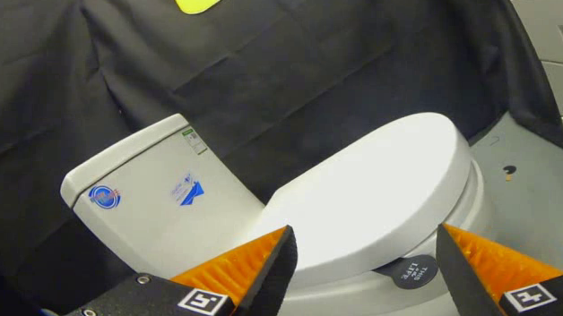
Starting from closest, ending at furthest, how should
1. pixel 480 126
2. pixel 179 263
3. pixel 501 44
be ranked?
pixel 179 263 < pixel 501 44 < pixel 480 126

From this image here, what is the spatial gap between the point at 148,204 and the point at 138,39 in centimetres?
101.4

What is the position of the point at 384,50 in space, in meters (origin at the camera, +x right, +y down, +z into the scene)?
(0.363, -0.451, 0.955)

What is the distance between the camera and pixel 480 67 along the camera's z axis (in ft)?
2.944

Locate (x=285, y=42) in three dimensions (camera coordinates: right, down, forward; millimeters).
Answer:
(-4, -486, 1019)

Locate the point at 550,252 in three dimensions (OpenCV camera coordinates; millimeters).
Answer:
(575, 302, 433)

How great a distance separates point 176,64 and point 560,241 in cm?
145.8

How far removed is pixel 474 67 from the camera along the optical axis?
2.985ft

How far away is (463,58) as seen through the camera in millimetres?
905

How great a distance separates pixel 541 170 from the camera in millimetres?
626

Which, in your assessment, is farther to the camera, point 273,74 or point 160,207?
point 273,74

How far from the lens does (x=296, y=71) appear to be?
105.0cm

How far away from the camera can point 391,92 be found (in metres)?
1.007

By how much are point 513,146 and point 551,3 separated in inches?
34.06

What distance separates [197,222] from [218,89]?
2.474 ft

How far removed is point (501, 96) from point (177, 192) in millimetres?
1202

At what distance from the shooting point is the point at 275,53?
1041mm

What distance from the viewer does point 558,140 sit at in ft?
2.032

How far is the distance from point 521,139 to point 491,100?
0.253 metres

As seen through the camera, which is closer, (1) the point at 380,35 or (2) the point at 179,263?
(2) the point at 179,263

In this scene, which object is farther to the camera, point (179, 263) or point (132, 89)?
point (132, 89)

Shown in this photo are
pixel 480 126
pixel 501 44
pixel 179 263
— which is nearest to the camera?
pixel 179 263

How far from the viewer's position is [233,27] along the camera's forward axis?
1.037 m
